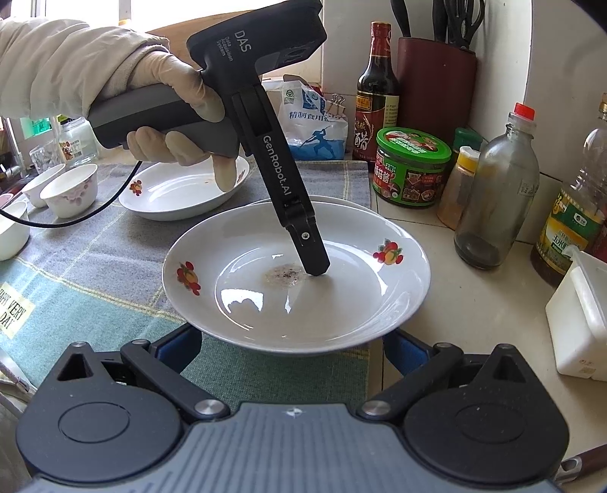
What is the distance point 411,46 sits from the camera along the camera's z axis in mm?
297

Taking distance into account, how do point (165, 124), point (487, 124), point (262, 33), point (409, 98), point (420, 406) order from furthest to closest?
1. point (409, 98)
2. point (487, 124)
3. point (165, 124)
4. point (262, 33)
5. point (420, 406)

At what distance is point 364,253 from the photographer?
0.635 feet

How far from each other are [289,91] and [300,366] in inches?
17.41

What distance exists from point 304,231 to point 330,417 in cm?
12.1

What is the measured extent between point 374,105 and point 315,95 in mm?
110

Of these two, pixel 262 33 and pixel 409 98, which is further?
pixel 409 98

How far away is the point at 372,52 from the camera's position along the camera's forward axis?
32.0 centimetres

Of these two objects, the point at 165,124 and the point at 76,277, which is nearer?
the point at 165,124

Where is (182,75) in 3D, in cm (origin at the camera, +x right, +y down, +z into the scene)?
(-7.3, -12.0, 14.6)

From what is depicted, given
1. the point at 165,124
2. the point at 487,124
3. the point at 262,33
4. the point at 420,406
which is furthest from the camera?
the point at 487,124

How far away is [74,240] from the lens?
294 mm

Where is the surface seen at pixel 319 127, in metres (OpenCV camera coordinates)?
(0.040, -0.210, 0.415)

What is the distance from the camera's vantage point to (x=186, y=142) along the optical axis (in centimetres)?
18.0

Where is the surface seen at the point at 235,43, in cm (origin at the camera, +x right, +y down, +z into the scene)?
(-3.4, -12.6, 12.8)

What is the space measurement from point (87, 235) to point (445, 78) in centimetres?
54.4

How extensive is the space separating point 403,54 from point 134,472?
1.594ft

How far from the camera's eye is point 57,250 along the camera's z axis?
27.7 cm

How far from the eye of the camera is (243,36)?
4.94 inches

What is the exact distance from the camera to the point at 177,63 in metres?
0.146

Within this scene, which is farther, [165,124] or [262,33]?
[165,124]

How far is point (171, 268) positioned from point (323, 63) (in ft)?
1.547

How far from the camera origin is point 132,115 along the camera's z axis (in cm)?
16.3
